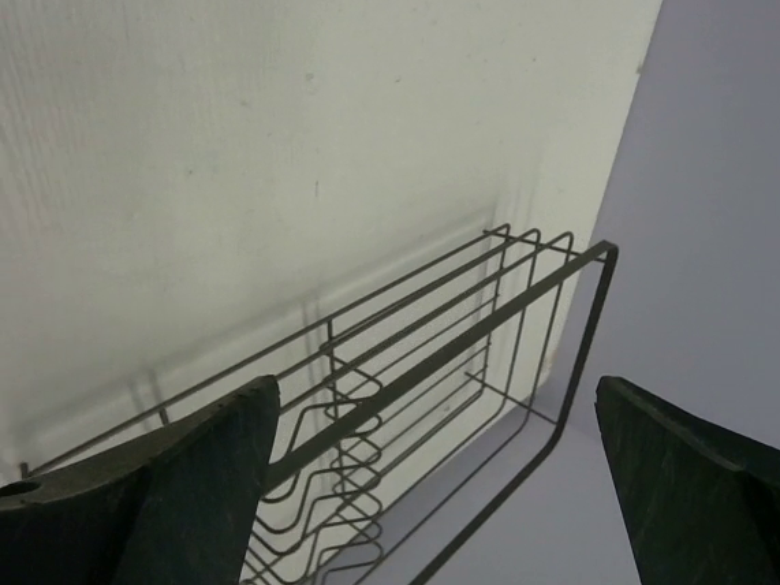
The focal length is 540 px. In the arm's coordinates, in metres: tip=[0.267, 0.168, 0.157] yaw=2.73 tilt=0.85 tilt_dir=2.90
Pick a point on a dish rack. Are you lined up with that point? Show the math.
Dish rack: pixel (362, 446)
Going straight down, the gripper lands at: (142, 190)
Error right in the picture ≈ 0.088 m
Error up in the picture ≈ -0.287 m
Picture right, in the arm's axes = (cos(yaw), sin(yaw)) = (cos(2.73), sin(2.73)) = (-0.916, 0.400)
Picture up, in the arm's axes = (-sin(yaw), cos(yaw)) = (-0.400, -0.916)
Move = error right × picture right + error up × picture up = 0.088 × (-0.916, 0.400) + (-0.287) × (-0.400, -0.916) = (0.034, 0.298) m
Target = tip + move = (0.267, 0.168) + (0.034, 0.298) = (0.301, 0.466) m
Length of the move = √(0.034² + 0.298²) = 0.300 m
Lined up (within 0.02 m)? 0.300 ≥ 0.02, so no
